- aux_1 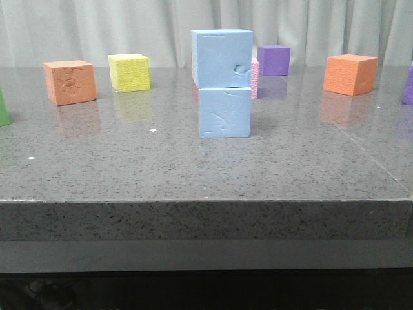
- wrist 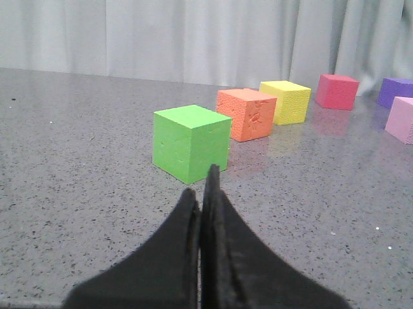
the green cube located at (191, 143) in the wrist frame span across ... 83 mm
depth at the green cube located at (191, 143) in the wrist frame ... 304 mm
